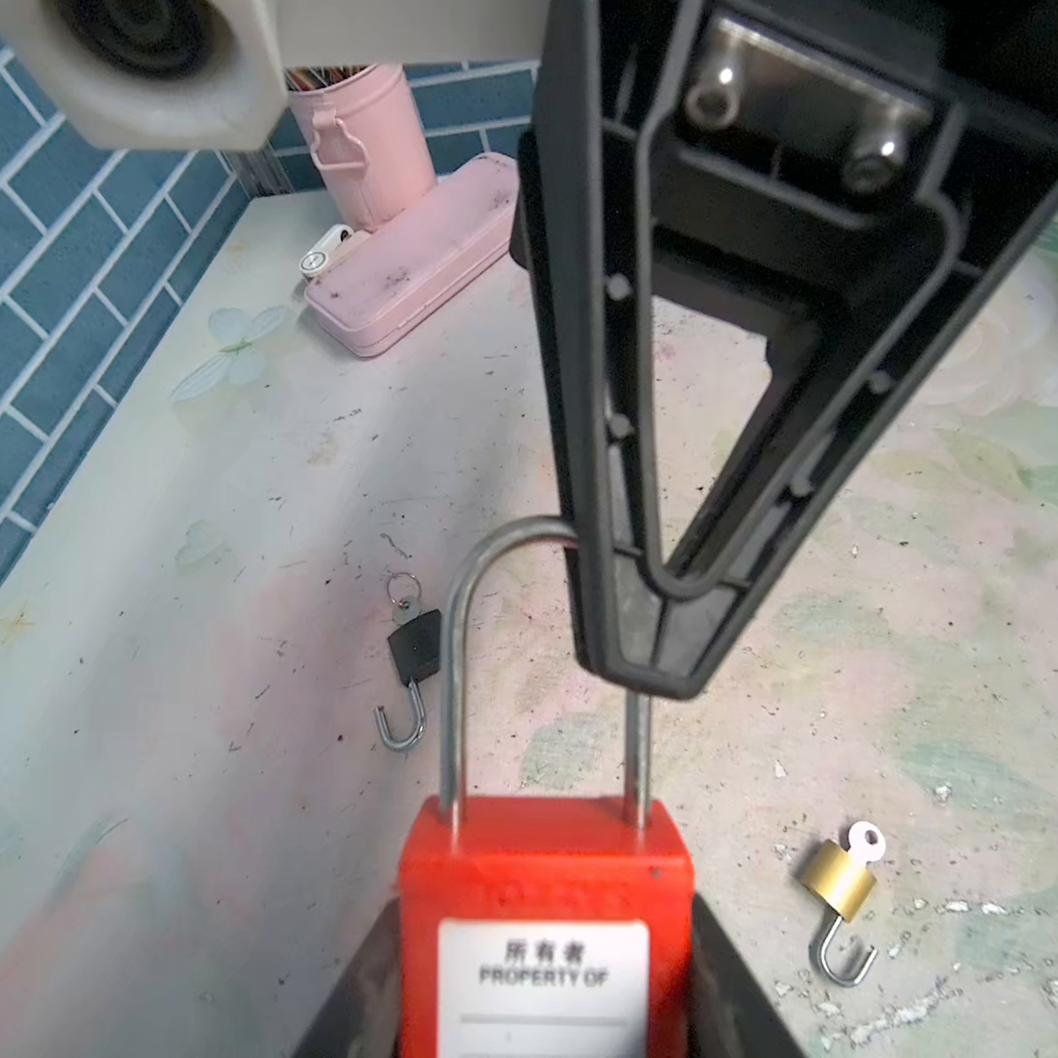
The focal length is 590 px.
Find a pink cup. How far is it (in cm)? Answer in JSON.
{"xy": [358, 118], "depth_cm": 43.7}
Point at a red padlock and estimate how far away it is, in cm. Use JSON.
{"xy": [540, 890], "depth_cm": 7.6}
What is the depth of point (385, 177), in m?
0.472
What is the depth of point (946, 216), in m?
0.072
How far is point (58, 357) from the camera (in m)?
0.484
